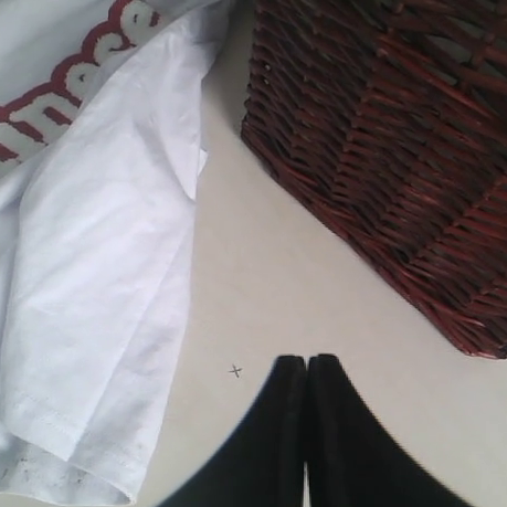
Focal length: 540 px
Does the sleeve located at x=94, y=365 lie closer than 20 cm to the tips of the claw? True or false?
Answer:
false
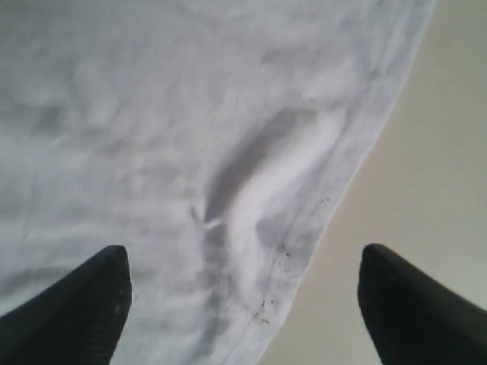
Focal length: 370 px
Does the hem located at x=338, y=179 lie closer than 30 cm to the tips of the claw? True or false?
Answer:
true
